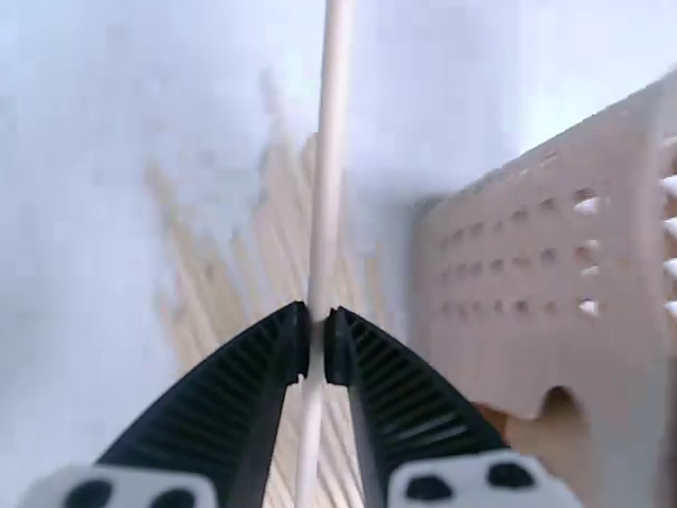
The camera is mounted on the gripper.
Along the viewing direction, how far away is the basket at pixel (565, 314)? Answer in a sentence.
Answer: From the lens, the basket at pixel (565, 314) is about 14.3 cm away.
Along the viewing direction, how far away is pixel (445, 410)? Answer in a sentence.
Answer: From the lens, pixel (445, 410) is about 9.4 cm away.
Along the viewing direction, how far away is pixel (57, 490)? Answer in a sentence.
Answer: From the lens, pixel (57, 490) is about 7.2 cm away.
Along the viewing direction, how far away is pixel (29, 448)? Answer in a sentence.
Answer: From the lens, pixel (29, 448) is about 22.0 cm away.
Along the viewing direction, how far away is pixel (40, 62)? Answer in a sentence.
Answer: From the lens, pixel (40, 62) is about 22.6 cm away.
